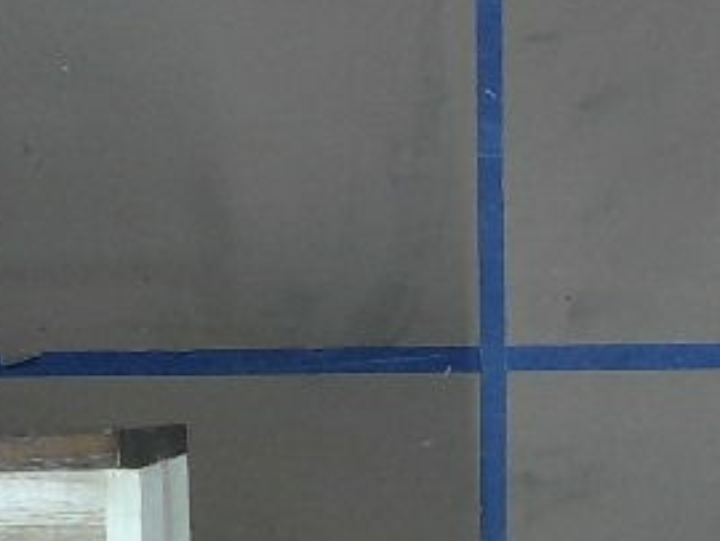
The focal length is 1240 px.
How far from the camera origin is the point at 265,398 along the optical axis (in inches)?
18.71

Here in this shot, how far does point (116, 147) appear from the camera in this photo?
1.576ft

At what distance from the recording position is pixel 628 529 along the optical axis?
46.7cm

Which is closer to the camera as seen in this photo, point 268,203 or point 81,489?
point 81,489

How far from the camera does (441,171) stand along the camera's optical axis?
1.554 ft

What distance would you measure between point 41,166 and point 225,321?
9.0cm

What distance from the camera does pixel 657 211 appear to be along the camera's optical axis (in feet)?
1.539

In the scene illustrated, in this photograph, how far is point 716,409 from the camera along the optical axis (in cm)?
46.6

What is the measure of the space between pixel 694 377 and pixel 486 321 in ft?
0.270

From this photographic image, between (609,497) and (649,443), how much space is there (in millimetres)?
26

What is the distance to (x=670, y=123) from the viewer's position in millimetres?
469

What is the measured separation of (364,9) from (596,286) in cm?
13.5

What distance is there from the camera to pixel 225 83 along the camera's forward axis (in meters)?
0.479

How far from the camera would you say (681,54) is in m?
0.470

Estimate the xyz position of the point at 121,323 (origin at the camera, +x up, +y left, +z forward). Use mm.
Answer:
(-21, 91, 479)

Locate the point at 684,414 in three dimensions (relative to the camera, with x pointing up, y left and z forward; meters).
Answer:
(-0.055, -0.124, 0.467)

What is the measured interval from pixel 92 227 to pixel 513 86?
168 mm

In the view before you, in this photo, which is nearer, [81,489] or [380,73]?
[81,489]

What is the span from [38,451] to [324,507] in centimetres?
20.0

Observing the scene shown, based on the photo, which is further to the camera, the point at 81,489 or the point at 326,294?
the point at 326,294

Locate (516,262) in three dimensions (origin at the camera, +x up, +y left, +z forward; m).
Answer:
(0.003, -0.059, 0.471)
